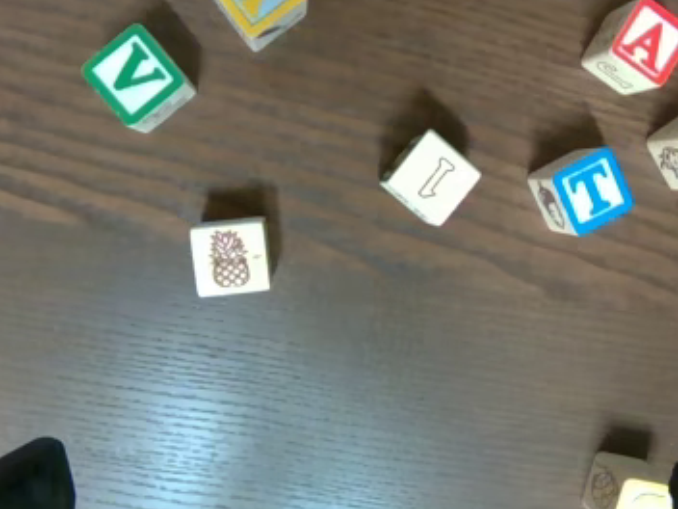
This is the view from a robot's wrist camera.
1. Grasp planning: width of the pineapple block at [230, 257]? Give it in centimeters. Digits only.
3.1
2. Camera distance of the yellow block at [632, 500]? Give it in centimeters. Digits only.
29.6
